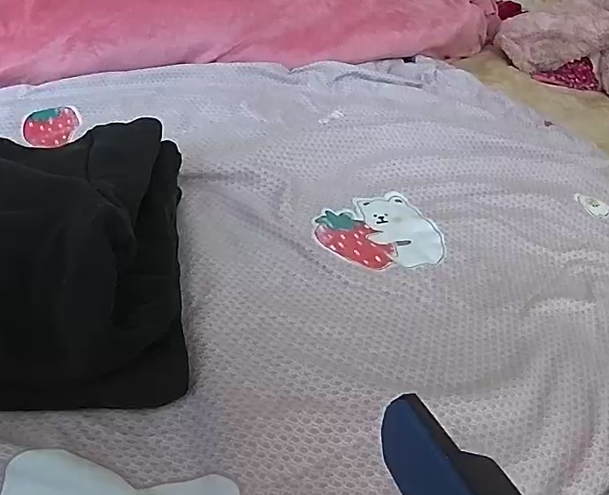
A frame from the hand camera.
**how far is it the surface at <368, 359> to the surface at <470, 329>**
7.3 centimeters.

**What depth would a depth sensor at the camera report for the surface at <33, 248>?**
23.7 centimeters.

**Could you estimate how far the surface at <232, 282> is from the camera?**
31.9 centimeters.

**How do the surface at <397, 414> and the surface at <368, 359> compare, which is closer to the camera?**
The surface at <397, 414>.

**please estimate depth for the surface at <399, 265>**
35.1 centimeters.

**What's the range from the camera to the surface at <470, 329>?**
30.5 centimeters.

